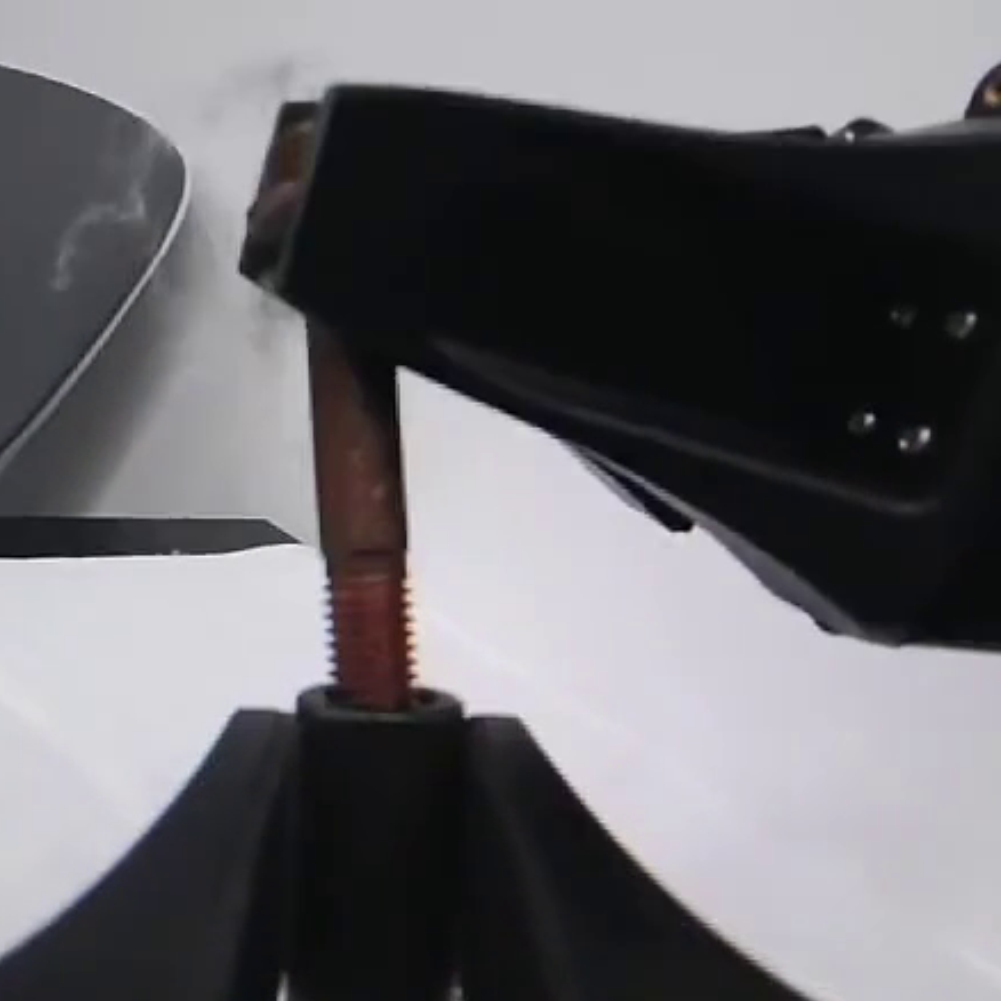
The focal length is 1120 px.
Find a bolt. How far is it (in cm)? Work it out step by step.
Position in the image: (359, 513)
Endpoints: (350, 350), (374, 708)
Apparent size = √((374 - 350)² + (708 - 350)²) = 359 px
Real size ≈ 3.6 cm
Depth = focal length × real size / apparent size = 1120 × 3.6 / 359 = 11.2 cm
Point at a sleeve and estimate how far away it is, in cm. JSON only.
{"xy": [378, 881], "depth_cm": 10.7}
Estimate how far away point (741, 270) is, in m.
0.104
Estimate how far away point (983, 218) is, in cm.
10.2
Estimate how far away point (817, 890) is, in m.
0.580
